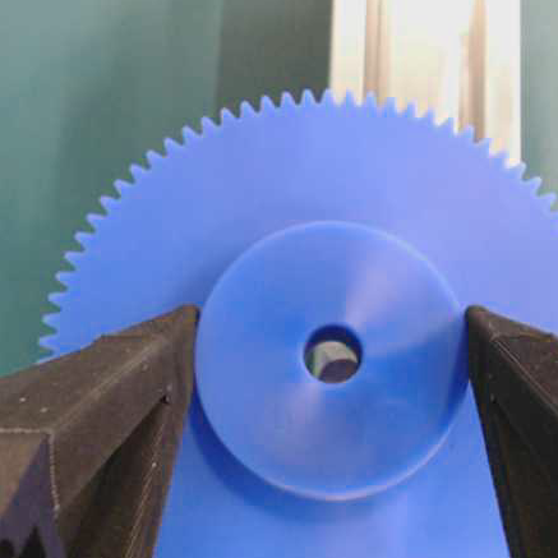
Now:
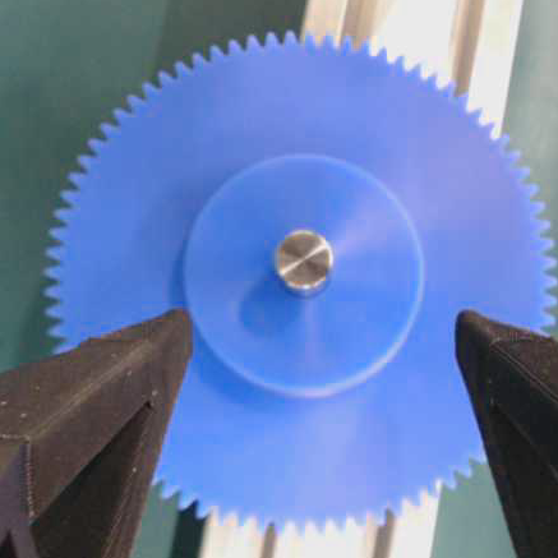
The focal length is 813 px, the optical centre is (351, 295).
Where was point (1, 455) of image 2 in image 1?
on the gripper
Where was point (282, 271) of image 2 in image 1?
moved
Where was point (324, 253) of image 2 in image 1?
moved
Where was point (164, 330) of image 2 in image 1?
on the gripper
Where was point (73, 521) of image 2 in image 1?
on the gripper
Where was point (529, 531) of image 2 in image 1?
on the gripper
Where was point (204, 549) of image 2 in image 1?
out of view
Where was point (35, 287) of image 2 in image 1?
hidden
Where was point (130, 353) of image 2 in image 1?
on the gripper
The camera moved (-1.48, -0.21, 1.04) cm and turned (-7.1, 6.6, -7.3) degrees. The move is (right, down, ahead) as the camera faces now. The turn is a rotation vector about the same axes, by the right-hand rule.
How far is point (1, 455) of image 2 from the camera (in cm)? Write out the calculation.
Match in image 1: it moves with the camera, so can't triangulate
Depth by eye ≈ 9.0 cm
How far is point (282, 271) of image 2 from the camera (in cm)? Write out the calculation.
Match in image 1: it moved, so can't triangulate
Depth by eye ≈ 14.3 cm
